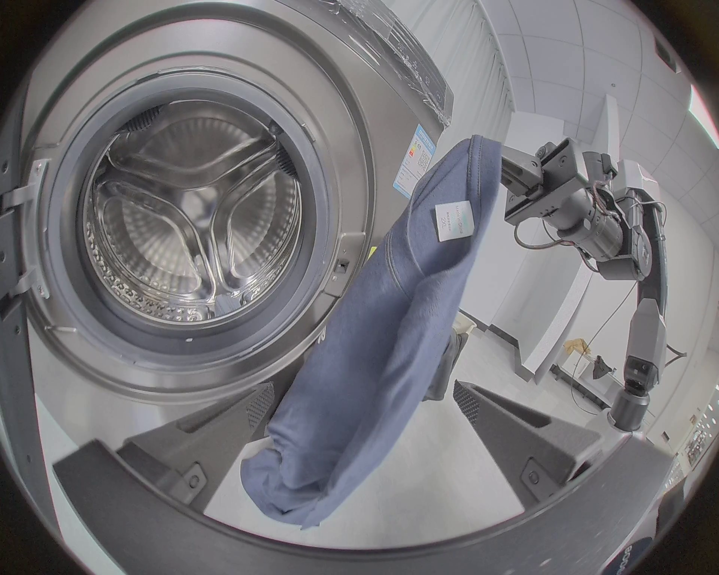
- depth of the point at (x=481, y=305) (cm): 208
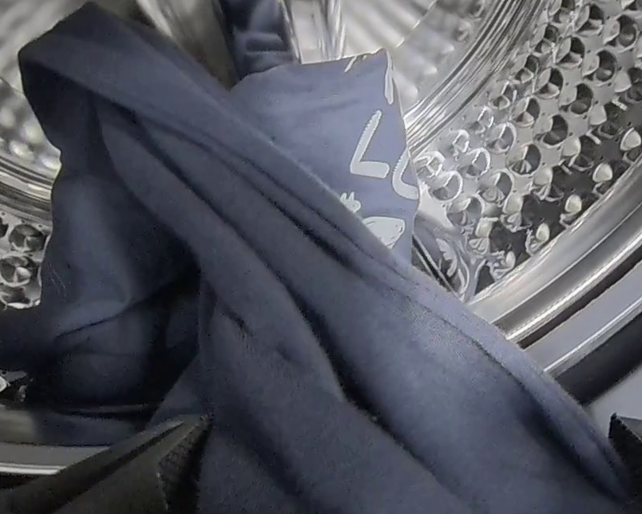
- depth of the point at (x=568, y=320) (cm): 11
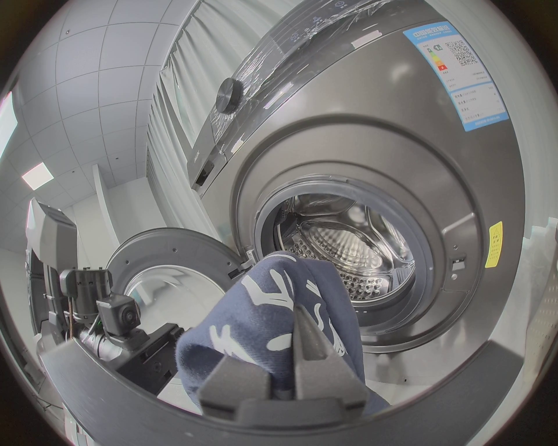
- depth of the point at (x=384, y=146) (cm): 12
